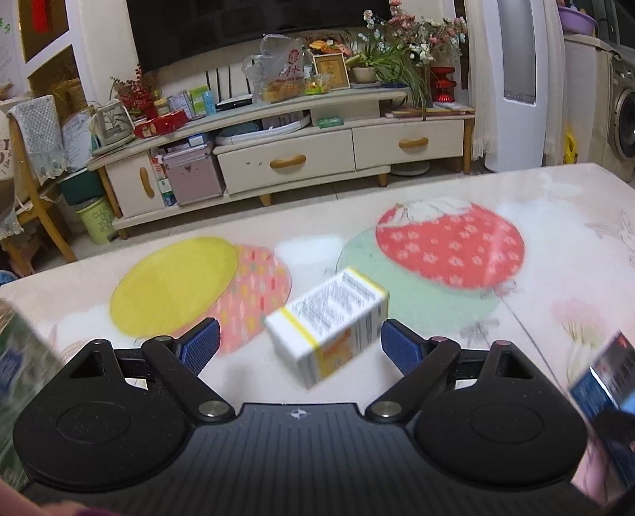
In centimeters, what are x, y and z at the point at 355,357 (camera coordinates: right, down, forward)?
(2.5, 5.6, 14.3)

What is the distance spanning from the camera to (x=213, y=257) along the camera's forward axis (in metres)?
0.26

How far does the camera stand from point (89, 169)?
3.373 ft

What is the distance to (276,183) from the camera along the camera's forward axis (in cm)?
113.6

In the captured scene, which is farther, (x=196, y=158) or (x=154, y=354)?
(x=196, y=158)

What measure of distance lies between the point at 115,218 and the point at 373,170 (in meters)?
1.22

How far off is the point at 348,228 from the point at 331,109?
930 mm

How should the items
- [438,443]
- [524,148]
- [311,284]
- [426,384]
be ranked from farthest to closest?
[524,148], [311,284], [426,384], [438,443]

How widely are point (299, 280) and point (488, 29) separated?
50.62 inches

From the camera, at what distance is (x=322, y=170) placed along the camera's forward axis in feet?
3.68

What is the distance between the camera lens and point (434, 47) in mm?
966

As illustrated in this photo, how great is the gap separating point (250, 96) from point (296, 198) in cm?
49.8

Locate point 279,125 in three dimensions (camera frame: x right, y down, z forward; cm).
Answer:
(-10.4, -49.0, 107.9)

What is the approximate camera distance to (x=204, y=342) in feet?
0.38

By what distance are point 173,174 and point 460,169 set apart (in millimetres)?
1232

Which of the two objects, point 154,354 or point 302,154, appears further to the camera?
point 302,154

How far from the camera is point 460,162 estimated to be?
3.779 ft

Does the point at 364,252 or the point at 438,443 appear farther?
the point at 364,252

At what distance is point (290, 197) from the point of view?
1.23 meters

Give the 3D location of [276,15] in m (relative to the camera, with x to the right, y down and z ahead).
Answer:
(-0.125, -1.009, 0.960)

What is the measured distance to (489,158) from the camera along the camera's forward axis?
1054mm

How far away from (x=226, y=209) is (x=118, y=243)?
0.59m

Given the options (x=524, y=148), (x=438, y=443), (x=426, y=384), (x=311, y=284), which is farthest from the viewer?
(x=524, y=148)
